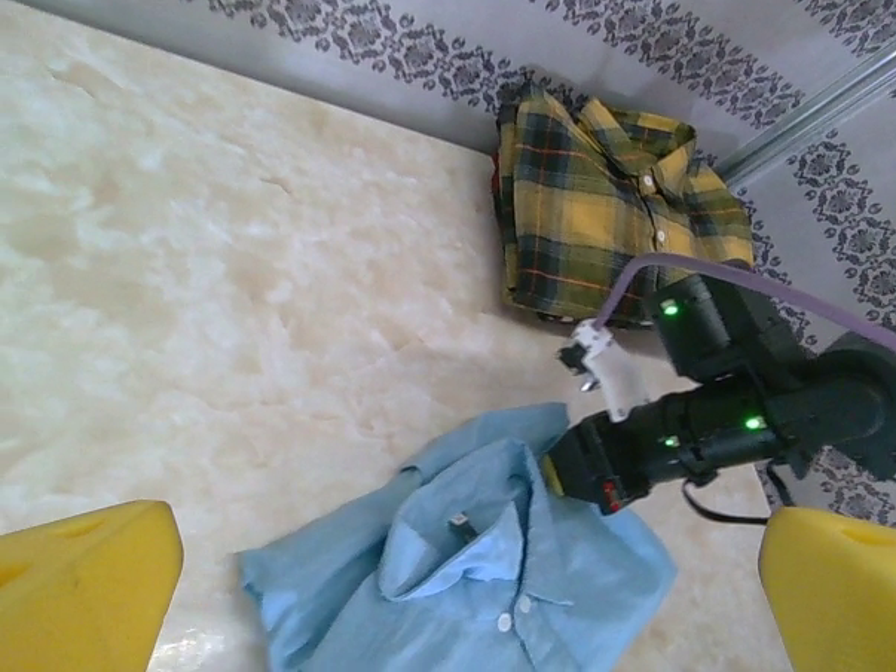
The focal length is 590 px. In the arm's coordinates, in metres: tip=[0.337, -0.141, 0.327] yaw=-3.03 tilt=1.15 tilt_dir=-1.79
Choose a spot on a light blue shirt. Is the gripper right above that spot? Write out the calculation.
Light blue shirt: at (378, 586)
Going straight down, the gripper lands at: (120, 650)
Error right in the picture: about 0.117 m
Error up in the picture: about 0.036 m
Picture right, in the arm's axes = (cos(yaw), sin(yaw)) = (cos(-3.03), sin(-3.03)) = (-0.994, -0.111)
Picture up, in the arm's axes = (-sin(yaw), cos(yaw)) = (0.111, -0.994)
Move = error right * picture right + error up * picture up = 0.117 * (-0.994, -0.111) + 0.036 * (0.111, -0.994) = (-0.112, -0.049) m
Goal = tip + move = (0.337, -0.141) + (-0.112, -0.049) = (0.225, -0.190) m
Length of the move = sqrt((-0.112)^2 + (-0.049)^2) = 0.122 m
Lined up (within 0.02 m)? 0.122 >= 0.02, so no
